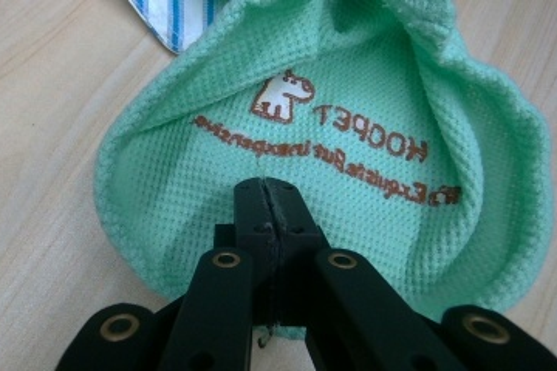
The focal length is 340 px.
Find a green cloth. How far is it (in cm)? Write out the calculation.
Location: (338, 99)
Opposite edges: (96, 160), (548, 160)
Size in the image = 548 − 96 = 452 px
Physical size ≈ 12.8 cm
Depth = focal length × physical size / size in the image = 340 × 12.8 / 452 = 9.6 cm
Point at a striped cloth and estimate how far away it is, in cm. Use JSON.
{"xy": [172, 19], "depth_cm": 13.0}
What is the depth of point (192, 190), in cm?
9.5
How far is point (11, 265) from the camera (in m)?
0.10
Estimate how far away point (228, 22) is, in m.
0.09
